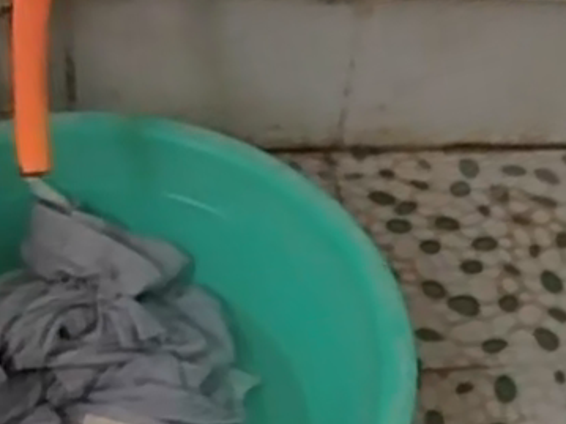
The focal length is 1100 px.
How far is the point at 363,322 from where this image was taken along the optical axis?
0.807m

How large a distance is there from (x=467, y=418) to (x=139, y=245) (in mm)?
332

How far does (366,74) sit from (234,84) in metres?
0.133

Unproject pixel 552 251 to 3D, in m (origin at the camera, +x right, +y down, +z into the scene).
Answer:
(0.270, 0.041, 1.122)

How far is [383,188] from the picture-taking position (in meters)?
1.161

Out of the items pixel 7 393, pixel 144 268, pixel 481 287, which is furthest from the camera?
pixel 481 287

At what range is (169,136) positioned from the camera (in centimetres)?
92.3

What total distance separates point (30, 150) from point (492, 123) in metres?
0.577

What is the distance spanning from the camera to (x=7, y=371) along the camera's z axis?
2.774 feet

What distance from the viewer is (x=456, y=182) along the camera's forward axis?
117.3cm

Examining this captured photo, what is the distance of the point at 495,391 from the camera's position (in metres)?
1.008

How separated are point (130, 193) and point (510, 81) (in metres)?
0.435

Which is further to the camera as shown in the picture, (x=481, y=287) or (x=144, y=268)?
(x=481, y=287)

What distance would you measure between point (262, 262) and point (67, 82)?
0.986 feet

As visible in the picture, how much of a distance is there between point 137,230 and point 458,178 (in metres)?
0.383

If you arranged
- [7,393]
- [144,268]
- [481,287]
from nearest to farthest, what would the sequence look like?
1. [7,393]
2. [144,268]
3. [481,287]

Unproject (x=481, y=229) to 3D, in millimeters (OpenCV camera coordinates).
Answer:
(201, 18, 1131)

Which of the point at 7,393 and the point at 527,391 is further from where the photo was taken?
the point at 527,391

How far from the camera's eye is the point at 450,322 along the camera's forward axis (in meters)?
1.055

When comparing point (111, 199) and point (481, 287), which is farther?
point (481, 287)

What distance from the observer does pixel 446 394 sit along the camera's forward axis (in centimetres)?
100.1

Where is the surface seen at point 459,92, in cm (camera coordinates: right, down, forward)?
(18.2, -12.4, 116.3)

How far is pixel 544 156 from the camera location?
121.1 centimetres
